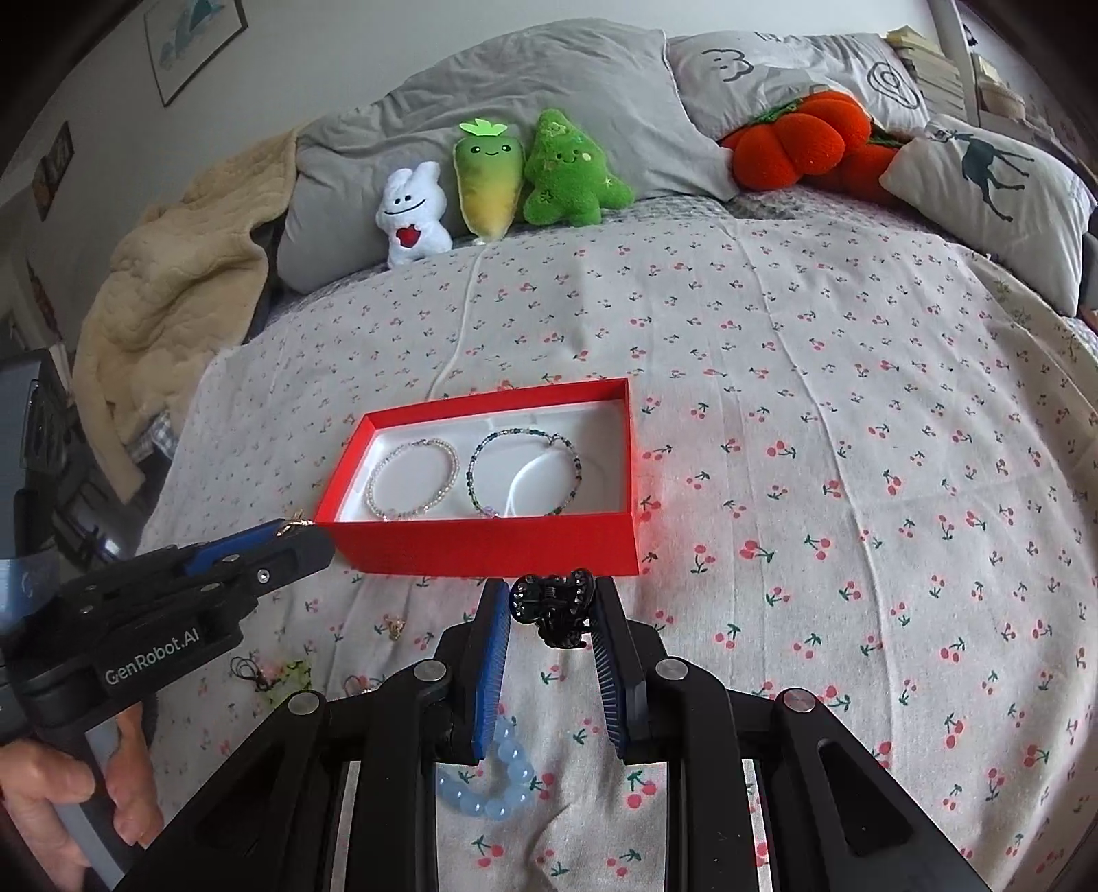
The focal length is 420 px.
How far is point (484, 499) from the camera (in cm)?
22.6
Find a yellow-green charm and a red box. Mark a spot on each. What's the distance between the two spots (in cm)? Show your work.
Yellow-green charm: pixel (289, 675), depth ≈ 20.8 cm
Red box: pixel (480, 545), depth ≈ 20.3 cm
Difference across the image ≈ 15.8 cm
Depth difference = 20.8 - 20.3 = 0.5 cm
Total distance = √(difference across the image² + depth difference²) = √(15.8² + 0.5²) = 15.8 cm
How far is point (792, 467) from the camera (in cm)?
22.4
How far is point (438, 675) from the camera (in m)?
0.08
